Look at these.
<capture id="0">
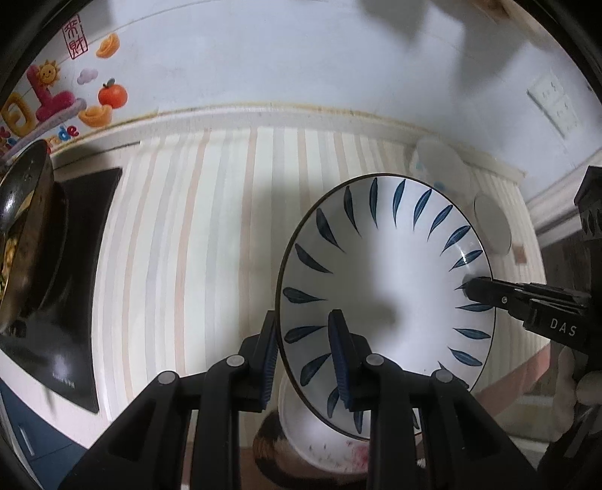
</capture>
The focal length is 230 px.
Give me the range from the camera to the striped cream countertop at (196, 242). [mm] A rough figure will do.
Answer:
Depth: 281 mm.
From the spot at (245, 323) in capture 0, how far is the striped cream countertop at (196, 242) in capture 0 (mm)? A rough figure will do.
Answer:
124 mm
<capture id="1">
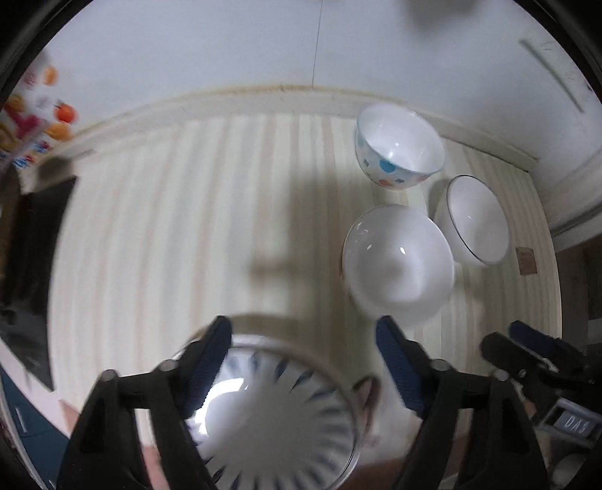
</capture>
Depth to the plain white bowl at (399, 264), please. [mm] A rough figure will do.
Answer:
248 mm or so.
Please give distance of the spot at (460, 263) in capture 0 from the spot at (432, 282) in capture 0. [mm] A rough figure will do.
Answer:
That's roughly 35 mm.
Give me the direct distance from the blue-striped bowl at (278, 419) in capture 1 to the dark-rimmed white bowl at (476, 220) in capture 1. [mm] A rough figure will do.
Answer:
Around 357 mm, point to point.
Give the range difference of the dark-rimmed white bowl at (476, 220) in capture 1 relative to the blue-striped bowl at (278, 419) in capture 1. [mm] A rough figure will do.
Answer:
Just about 91 mm.
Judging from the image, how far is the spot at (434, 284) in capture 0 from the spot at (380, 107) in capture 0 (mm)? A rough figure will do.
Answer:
It's about 320 mm.
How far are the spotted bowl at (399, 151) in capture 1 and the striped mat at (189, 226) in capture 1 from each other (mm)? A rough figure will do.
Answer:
They're about 303 mm apart.
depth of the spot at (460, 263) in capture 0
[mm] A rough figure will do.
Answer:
Somewhere near 180 mm.
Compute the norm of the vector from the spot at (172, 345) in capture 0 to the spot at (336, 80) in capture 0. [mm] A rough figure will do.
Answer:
It's about 437 mm.
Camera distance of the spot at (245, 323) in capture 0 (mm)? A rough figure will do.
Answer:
Somewhere near 261 mm.
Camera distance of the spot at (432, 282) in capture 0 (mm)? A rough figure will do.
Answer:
Looks like 185 mm.
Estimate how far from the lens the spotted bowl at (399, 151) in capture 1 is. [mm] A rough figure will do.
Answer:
298 mm, roughly.
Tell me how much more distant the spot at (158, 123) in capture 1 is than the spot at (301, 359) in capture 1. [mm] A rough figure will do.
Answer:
87 mm more distance.
